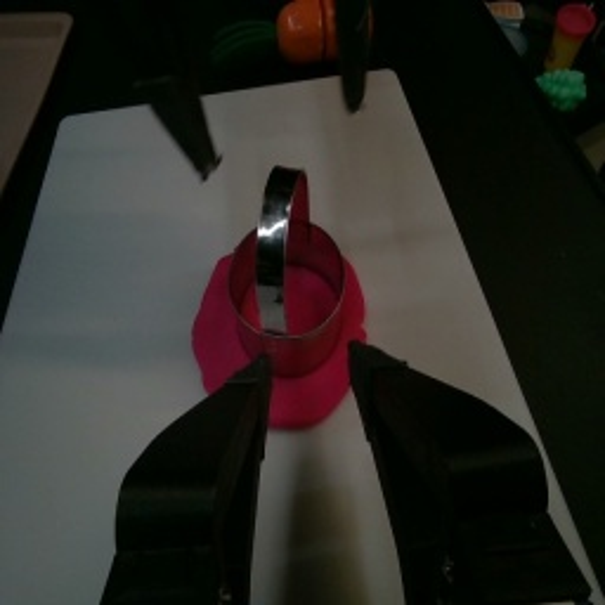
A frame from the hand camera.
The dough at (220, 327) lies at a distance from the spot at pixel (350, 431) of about 0.07 meters.
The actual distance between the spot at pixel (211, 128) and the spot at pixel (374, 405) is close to 0.20 meters.
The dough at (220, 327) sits 0.18 meters from the camera.
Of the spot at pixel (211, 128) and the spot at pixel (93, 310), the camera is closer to the spot at pixel (93, 310).
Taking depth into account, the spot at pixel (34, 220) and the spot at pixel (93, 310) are 0.08 meters apart.
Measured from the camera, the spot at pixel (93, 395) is 0.18 meters away.
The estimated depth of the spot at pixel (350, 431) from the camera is 0.16 meters.
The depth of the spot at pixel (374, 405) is 0.12 meters.
